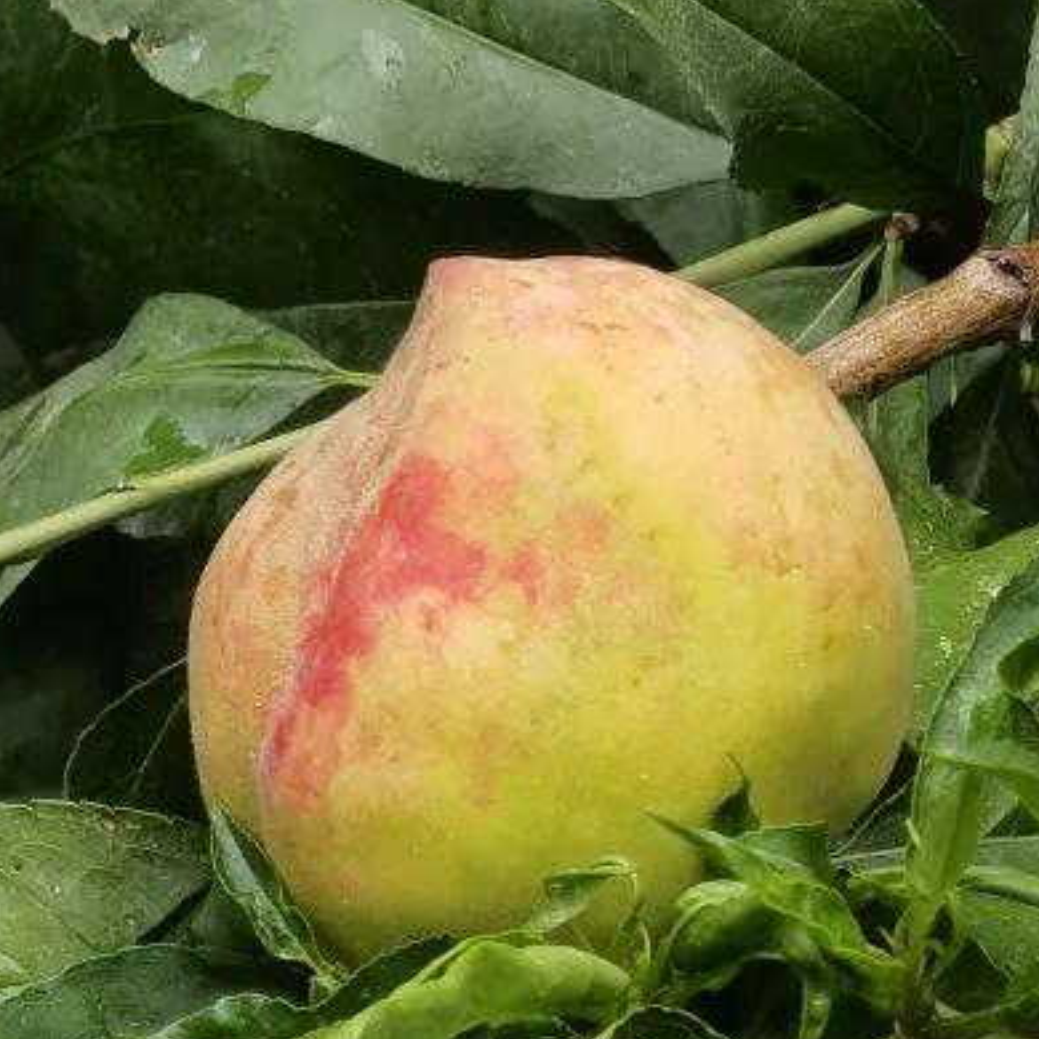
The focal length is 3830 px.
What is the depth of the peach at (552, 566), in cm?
43.1
